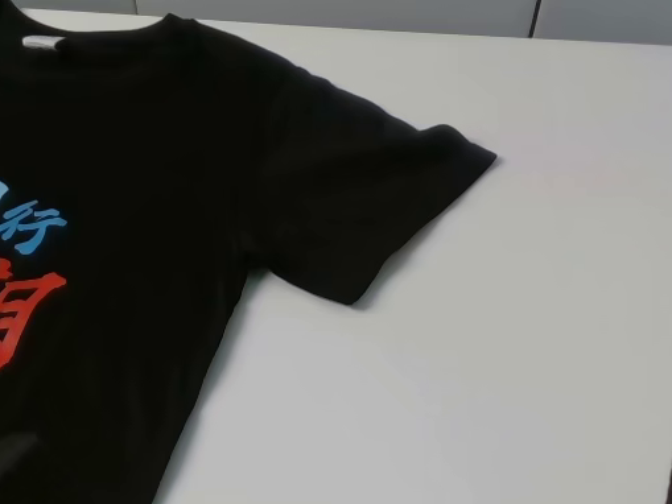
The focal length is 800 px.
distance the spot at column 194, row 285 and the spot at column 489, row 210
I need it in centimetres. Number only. 19.2
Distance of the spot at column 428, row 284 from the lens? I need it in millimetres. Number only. 475
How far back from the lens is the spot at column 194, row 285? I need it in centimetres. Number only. 46.7
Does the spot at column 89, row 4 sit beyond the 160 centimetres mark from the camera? Nope.
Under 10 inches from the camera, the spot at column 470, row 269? Nope.
